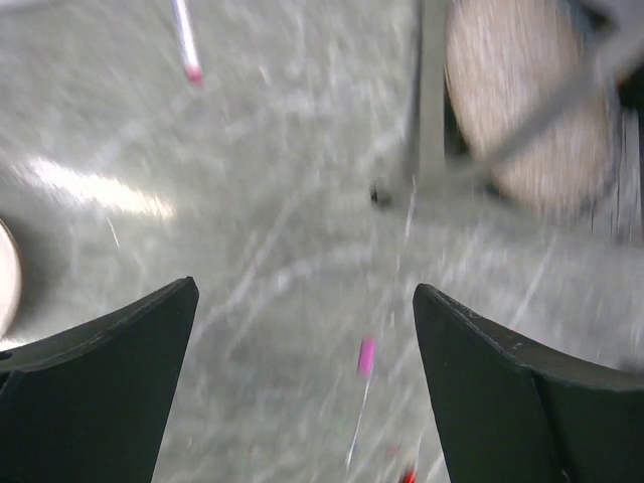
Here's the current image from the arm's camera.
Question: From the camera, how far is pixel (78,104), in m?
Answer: 0.287

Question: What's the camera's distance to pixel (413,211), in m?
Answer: 0.402

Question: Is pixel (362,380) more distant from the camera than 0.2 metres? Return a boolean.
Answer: true

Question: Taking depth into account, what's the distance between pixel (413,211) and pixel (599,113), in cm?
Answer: 26.8

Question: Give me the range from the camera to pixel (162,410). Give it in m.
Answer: 0.119

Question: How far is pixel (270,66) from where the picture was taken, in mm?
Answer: 345

